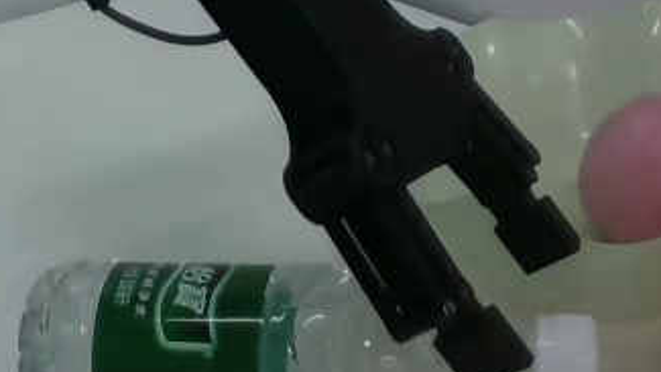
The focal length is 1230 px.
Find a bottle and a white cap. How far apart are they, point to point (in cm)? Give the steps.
Bottle: pixel (238, 360), depth ≈ 37.1 cm
White cap: pixel (568, 340), depth ≈ 36.5 cm
Difference in the image plane ≈ 9.7 cm
Depth difference = 37.1 - 36.5 = 0.6 cm
Total distance = √(difference in the image plane² + depth difference²) = √(9.7² + 0.6²) = 9.7 cm
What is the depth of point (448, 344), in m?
0.317
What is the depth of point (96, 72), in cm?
76.8
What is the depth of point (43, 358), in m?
0.395
